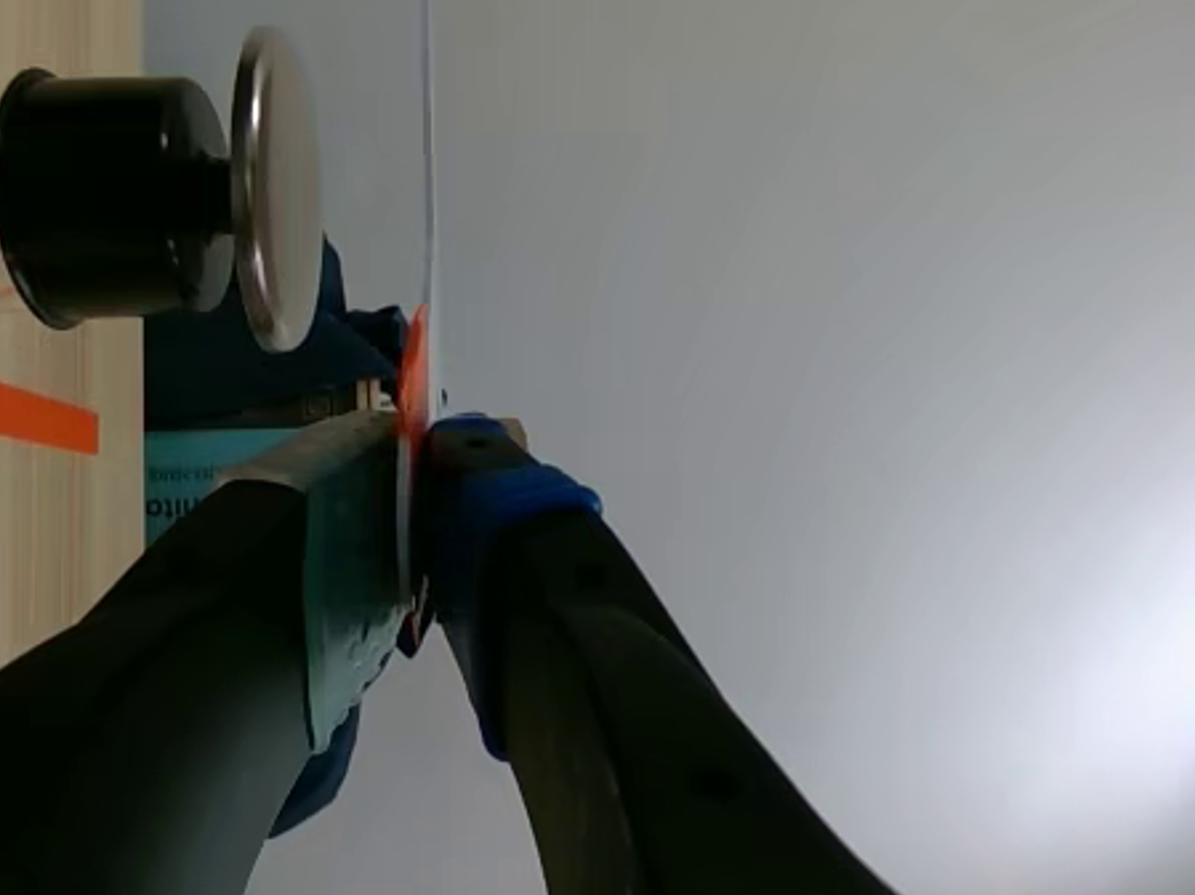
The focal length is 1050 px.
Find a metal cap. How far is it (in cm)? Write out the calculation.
Position in the image: (275, 150)
Edge pixels: (266, 30), (285, 349)
Size in pixels = sqrt((285 - 266)**2 + (349 - 30)**2) = 320 px
Actual size ~ 4.7 cm
Distance from the camera = focal length * actual size / size in pixels = 1050 * 4.7 / 320 = 15.4 cm
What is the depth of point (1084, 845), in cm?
196.1
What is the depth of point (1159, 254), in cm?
118.3
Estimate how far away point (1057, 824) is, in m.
1.911
